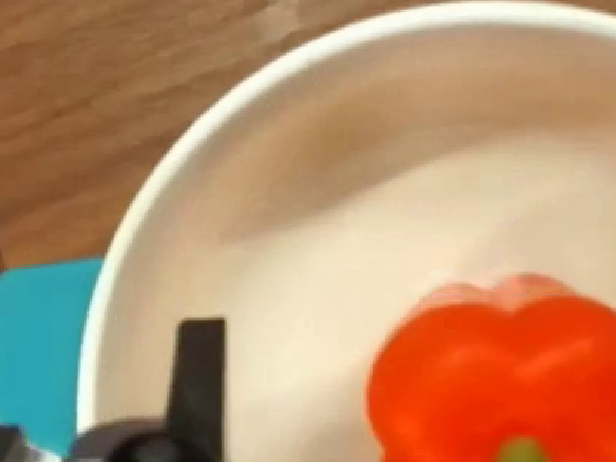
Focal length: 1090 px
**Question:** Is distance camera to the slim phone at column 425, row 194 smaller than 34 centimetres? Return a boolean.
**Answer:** This photo doesn't show any slim phone.

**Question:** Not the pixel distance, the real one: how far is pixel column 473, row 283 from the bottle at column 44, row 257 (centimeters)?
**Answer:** The camera can't see the bottle from here.

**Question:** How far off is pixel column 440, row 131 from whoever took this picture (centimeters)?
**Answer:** 21.1 centimetres, roughly.

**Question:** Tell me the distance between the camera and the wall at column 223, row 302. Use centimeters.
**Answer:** There isn't a wall in this view.

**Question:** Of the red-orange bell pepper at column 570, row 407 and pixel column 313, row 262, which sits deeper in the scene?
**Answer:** I think pixel column 313, row 262.

